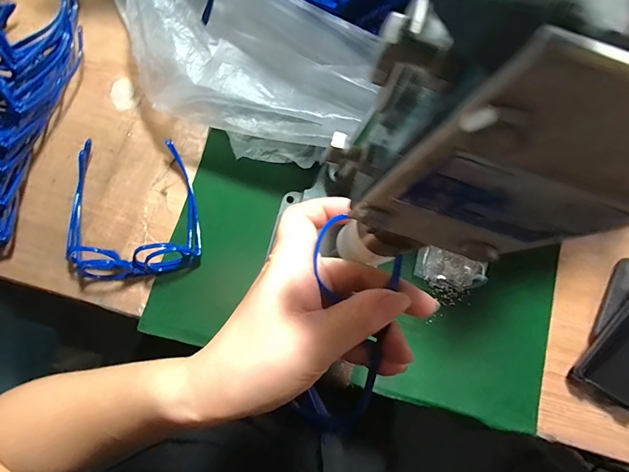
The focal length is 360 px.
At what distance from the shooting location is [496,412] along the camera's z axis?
1.287 ft

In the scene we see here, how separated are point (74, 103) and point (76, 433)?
0.353m

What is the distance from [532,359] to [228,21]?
48.4 centimetres

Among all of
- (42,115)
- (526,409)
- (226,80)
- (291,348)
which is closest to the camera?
(291,348)

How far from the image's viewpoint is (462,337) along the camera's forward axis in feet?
1.319

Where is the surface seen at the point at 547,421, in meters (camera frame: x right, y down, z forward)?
(0.240, 0.193, 0.396)

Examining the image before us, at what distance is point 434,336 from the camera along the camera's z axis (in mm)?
396

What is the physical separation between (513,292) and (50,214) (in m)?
0.513

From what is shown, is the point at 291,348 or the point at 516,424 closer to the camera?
the point at 291,348

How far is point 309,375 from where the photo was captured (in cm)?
15.8

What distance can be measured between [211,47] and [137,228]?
20.1cm

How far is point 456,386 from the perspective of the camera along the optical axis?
0.390m

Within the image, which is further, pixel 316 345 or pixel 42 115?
pixel 42 115

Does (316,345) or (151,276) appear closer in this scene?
(316,345)

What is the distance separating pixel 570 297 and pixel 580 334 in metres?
0.039

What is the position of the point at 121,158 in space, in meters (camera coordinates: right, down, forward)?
(-0.219, -0.088, 0.382)

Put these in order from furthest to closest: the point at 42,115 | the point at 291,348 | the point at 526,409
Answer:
the point at 526,409 → the point at 42,115 → the point at 291,348

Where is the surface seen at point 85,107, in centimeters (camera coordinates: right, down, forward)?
(-26.2, -14.7, 38.1)

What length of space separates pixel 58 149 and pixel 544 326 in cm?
57.3

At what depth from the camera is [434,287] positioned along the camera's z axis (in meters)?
0.402

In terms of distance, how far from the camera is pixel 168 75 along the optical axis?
1.099 feet

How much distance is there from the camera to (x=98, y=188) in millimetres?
371

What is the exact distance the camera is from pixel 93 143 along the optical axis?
0.374 metres
